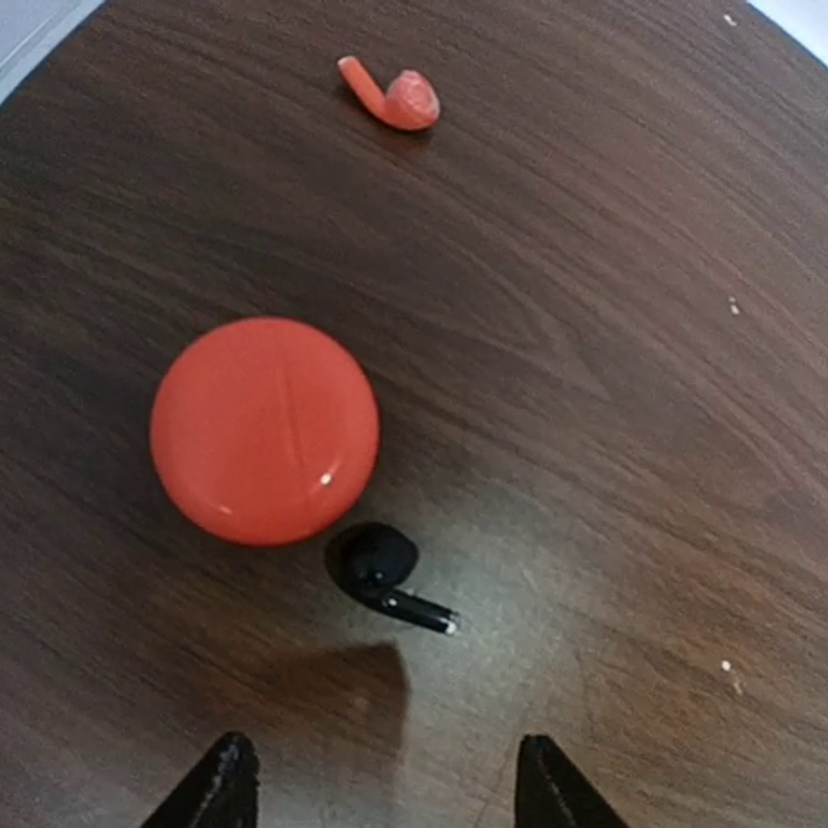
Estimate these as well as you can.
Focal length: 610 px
**Question:** Would lifting the red disc straight up in the picture leave it on the right side of the image?
**Answer:** No

**Question:** After turning this image 90 degrees to the right, is the red disc in the bottom or top half?
**Answer:** Top

